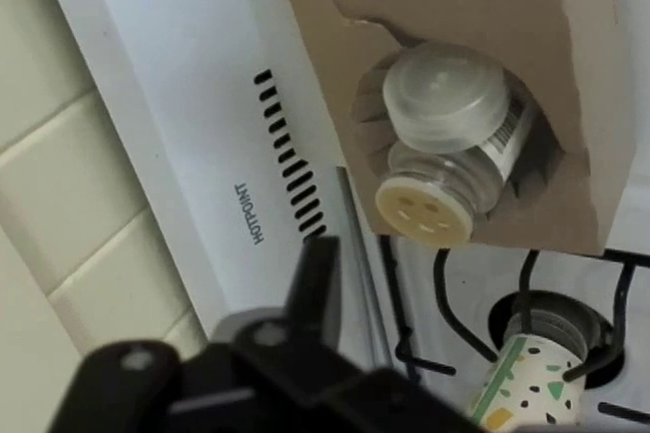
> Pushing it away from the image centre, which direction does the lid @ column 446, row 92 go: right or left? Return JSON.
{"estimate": "right"}
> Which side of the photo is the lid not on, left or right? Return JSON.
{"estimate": "left"}
